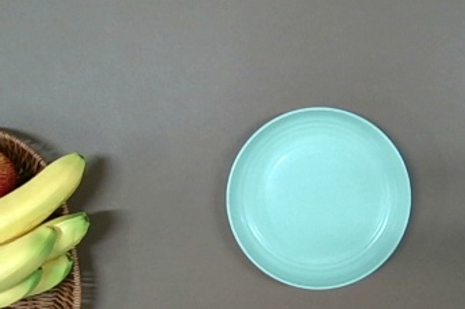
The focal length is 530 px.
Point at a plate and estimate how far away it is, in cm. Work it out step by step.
Position in the image: (318, 199)
Opposite edges: (226, 198), (411, 198)
Size in the image = 411 − 226 = 185 px
Real size ≈ 19.9 cm
Depth = focal length × real size / size in the image = 530 × 19.9 / 185 = 57.0 cm
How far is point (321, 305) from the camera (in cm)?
60.3
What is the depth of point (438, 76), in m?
0.566
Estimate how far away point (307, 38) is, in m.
0.565
